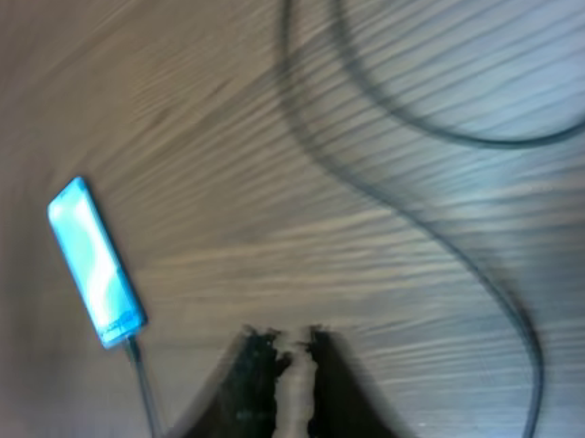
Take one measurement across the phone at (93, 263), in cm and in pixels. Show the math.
Real size ≈ 15.7 cm
Edge pixels: (61, 191), (126, 336)
Size in the image = √((126 − 61)² + (336 − 191)²) = 159 px
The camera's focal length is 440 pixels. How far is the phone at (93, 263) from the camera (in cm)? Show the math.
Distance from the camera = focal length × real size ÷ size in the image = 440 × 15.7 ÷ 159 = 43.4 cm
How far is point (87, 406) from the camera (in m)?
0.48
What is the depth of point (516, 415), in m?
0.25
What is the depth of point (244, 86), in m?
0.32
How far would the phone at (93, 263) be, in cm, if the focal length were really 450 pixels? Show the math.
Distance from the camera = focal length × real size ÷ size in the image = 450 × 15.7 ÷ 159 = 44.4 cm
